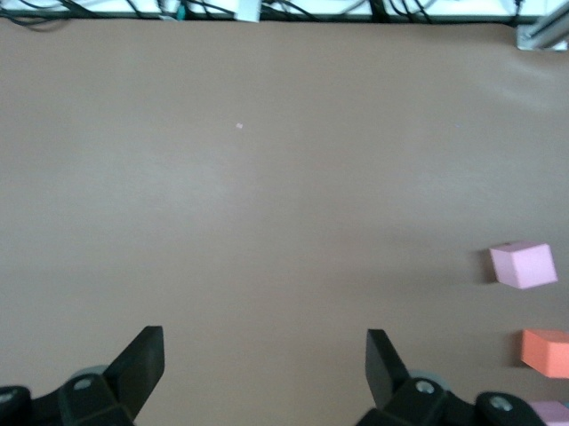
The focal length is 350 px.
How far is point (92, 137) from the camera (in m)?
0.617
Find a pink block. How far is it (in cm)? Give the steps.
Position in the image: (524, 265)
Endpoints: (518, 242), (529, 287)
Span in pixels = √((529 − 518)² + (287 − 242)²) = 46 px
Actual span ≈ 7.5 cm
Depth = focal length × actual span / span in pixels = 350 × 7.5 / 46 = 57.1 cm
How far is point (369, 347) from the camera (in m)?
0.145
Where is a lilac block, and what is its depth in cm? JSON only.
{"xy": [552, 412], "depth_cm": 58.5}
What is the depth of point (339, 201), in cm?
61.2
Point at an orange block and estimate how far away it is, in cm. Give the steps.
Position in the image: (544, 346)
Endpoints: (545, 329), (545, 374)
Span in pixels = 374 − 329 = 45 px
Actual span ≈ 7.8 cm
Depth = focal length × actual span / span in pixels = 350 × 7.8 / 45 = 60.7 cm
